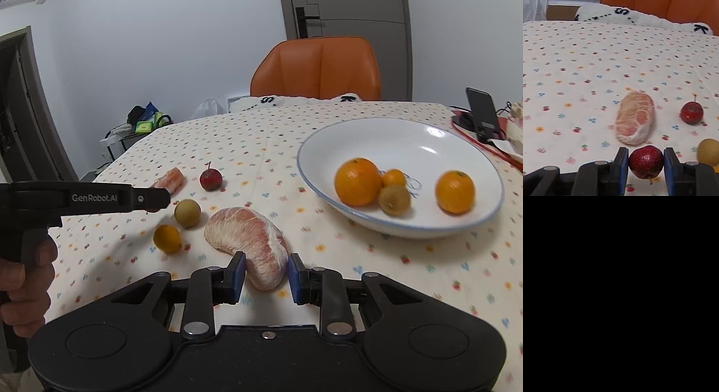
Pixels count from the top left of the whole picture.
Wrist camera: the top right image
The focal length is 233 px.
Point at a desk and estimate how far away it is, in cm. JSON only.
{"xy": [540, 76], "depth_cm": 28.0}
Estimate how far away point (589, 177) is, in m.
0.090
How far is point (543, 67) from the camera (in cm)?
29.9
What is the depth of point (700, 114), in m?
0.256
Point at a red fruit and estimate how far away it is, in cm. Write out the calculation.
Pixel: (646, 161)
Edges: (634, 174), (659, 149)
Apparent span = sqrt((659 - 634)^2 + (174 - 149)^2) = 35 px
Real span: about 2.3 cm
Distance from the camera = focal length * real span / apparent span = 233 * 2.3 / 35 = 15.3 cm
